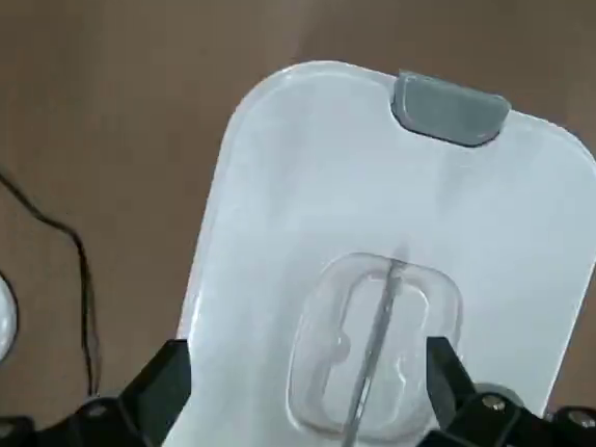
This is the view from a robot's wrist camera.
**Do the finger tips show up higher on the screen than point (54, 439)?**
yes

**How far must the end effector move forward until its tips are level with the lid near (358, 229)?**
8.5 cm

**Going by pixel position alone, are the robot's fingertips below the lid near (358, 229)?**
yes

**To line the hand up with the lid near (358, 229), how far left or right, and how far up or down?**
right: 2.3 cm / up: 2.7 cm

